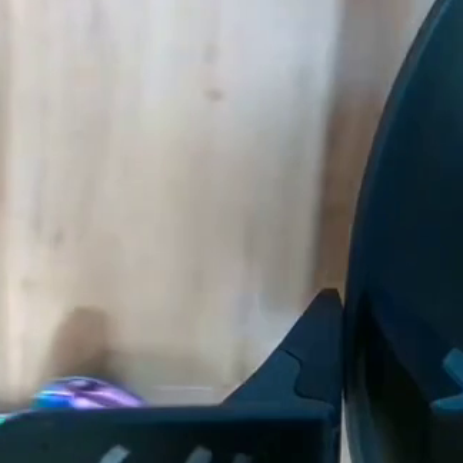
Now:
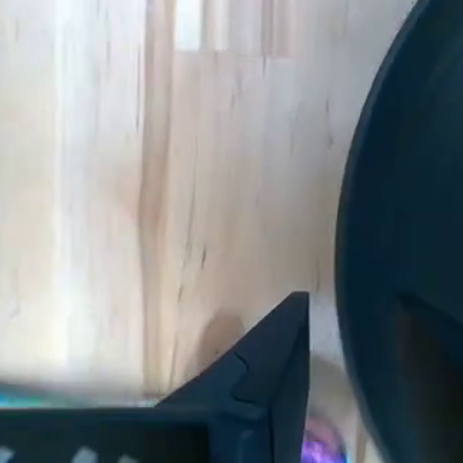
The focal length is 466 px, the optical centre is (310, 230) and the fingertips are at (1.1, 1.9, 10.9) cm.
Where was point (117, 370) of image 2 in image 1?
out of view
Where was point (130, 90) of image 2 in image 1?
out of view
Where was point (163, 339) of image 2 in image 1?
[10, 338]
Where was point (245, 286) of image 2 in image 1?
[108, 277]
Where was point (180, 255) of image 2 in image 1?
[27, 236]
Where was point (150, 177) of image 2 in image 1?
out of view
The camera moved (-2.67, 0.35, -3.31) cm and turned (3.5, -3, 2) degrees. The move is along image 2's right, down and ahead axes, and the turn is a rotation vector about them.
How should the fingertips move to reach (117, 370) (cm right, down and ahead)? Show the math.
In image 1: out of view, so can't triangulate
Depth ≈ 17.6 cm
Right of the camera = (x - centre x) · depth / focal length = (117 - 310) · 17.6 / 466 = -7.3 cm
Down from the camera = (y - centre y) · depth / focal length = (370 - 230) · 17.6 / 466 = 5.3 cm
Offset = (right, down, depth) - fingertips = (-7.3, 5.3, 17.6) - (1.1, 1.9, 10.9) = (-8.4, 3.4, 6.7) cm
Between the fingers? no
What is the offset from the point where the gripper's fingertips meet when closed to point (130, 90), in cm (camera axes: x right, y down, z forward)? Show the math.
In image 1: out of view, so can't triangulate
Depth ≈ 16.5 cm
Right of the camera = (x - centre x) · depth / focal length = (130 - 310) · 16.5 / 466 = -6.4 cm
Down from the camera = (y - centre y) · depth / focal length = (90 - 230) · 16.5 / 466 = -5.0 cm
Offset = (right, down, depth) - fingertips = (-6.4, -5.0, 16.5) - (1.1, 1.9, 10.9) = (-7.5, -6.9, 5.6) cm
Between the fingers? no
